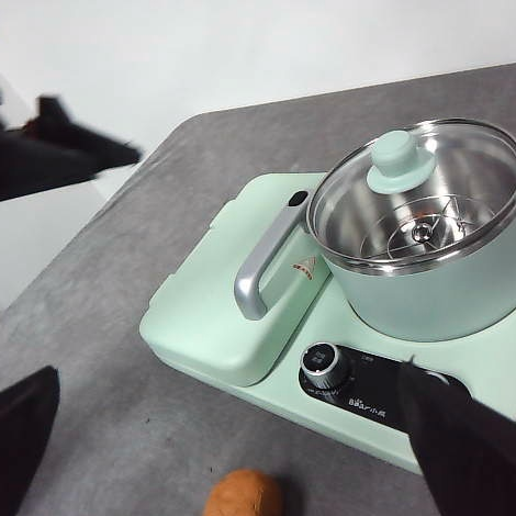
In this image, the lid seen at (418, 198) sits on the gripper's right.
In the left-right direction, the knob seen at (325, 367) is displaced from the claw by 76mm to the right.
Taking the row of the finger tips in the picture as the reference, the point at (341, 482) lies below it.
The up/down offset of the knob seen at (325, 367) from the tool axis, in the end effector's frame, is 147mm down.
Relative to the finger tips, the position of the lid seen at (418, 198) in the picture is higher.
